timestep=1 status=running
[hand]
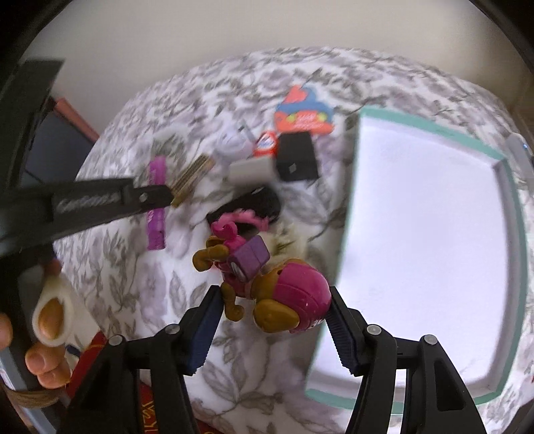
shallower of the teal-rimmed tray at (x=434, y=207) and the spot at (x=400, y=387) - The spot at (x=400, y=387)
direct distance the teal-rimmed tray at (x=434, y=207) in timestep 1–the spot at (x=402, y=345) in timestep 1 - 165 millimetres
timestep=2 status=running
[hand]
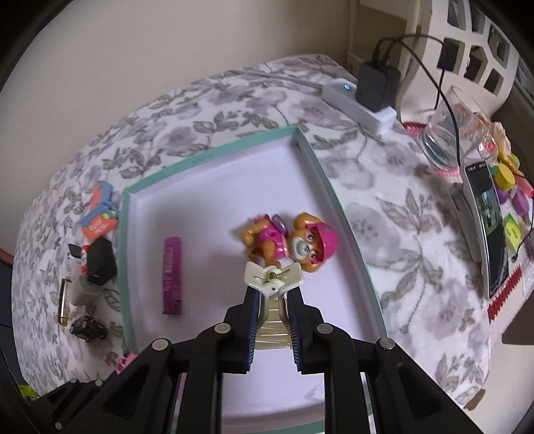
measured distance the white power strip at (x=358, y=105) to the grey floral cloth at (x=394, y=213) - 158 millimetres
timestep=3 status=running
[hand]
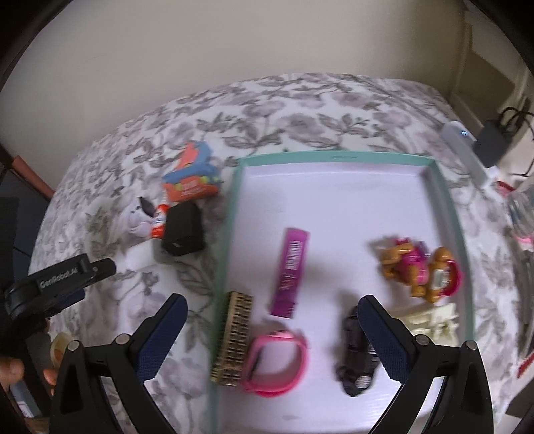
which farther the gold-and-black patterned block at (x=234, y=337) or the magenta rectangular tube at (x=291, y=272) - The magenta rectangular tube
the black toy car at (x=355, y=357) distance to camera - 126 millimetres
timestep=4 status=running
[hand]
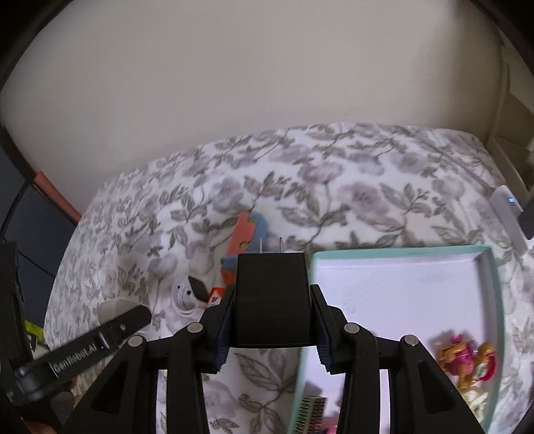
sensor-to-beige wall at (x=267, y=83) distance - 336 millimetres
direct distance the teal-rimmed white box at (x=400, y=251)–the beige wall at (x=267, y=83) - 387 millimetres
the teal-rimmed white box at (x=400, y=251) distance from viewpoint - 179 millimetres
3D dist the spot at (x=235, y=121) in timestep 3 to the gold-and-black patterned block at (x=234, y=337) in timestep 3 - 310 millimetres
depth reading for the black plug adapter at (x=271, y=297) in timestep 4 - 97 millimetres
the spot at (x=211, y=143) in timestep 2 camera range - 257 millimetres
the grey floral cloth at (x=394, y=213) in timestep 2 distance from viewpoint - 192 millimetres
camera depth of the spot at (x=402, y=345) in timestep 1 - 65 millimetres
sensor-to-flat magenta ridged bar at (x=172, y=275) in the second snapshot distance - 184 millimetres
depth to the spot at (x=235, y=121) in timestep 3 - 299 millimetres
